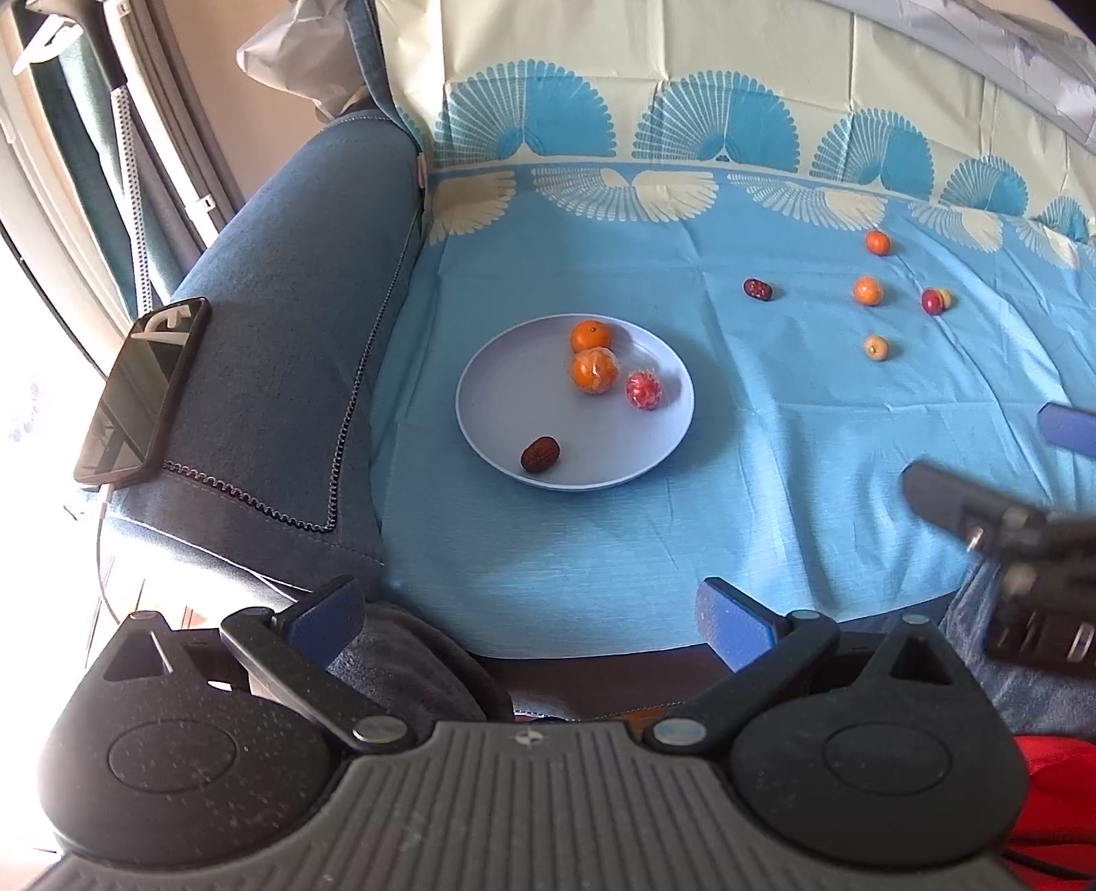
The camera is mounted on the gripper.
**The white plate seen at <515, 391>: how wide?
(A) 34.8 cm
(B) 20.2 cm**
B

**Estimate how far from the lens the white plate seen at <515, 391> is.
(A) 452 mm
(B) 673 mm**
A

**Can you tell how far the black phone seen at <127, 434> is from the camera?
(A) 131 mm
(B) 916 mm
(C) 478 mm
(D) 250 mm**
D

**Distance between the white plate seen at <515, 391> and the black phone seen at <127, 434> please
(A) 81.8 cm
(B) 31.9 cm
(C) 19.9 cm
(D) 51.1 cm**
B

